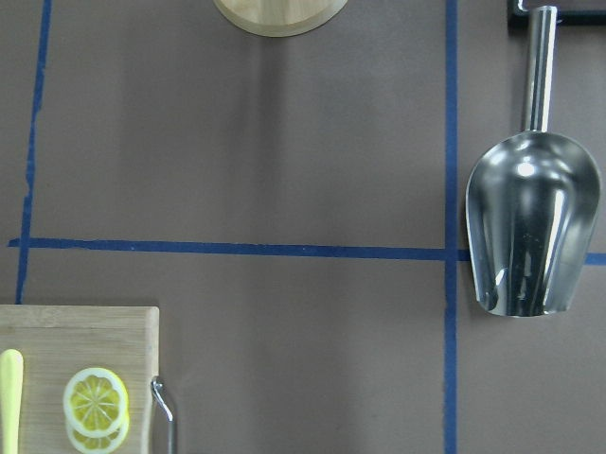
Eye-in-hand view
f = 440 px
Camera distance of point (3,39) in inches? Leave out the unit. 18.1
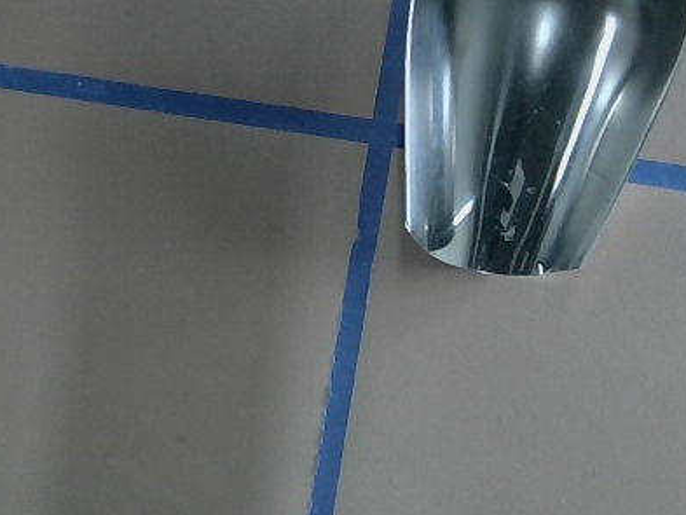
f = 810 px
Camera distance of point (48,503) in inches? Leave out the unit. 13.8
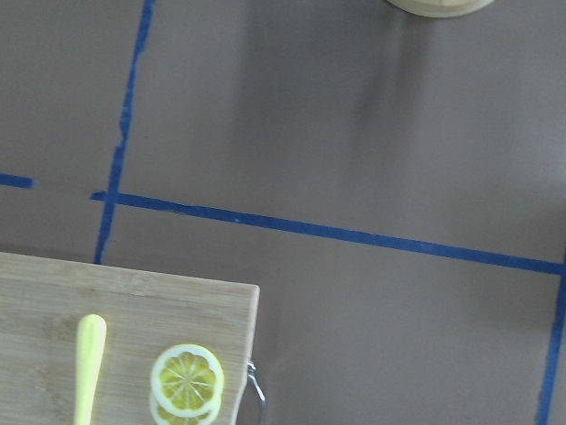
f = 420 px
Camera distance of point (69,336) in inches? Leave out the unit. 13.9
